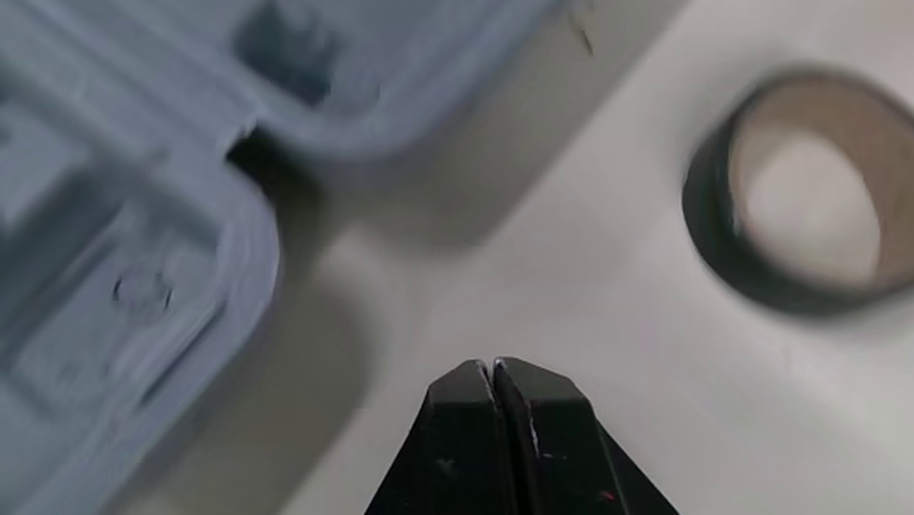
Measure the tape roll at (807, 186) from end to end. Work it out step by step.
Actual size ≈ 4.2 cm
Edges: (733, 112), (911, 290)
Size in the image = sqrt((911 - 733)^2 + (290 - 112)^2) = 252 px
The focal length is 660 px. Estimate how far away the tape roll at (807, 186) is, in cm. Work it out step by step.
Distance = focal length * actual size / size in the image = 660 * 4.2 / 252 = 11.0 cm
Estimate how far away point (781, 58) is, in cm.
11.9
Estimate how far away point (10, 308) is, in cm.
8.7
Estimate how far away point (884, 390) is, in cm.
10.5
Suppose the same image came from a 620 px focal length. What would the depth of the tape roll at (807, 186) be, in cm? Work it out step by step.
Distance = focal length * actual size / size in the image = 620 * 4.2 / 252 = 10.3 cm
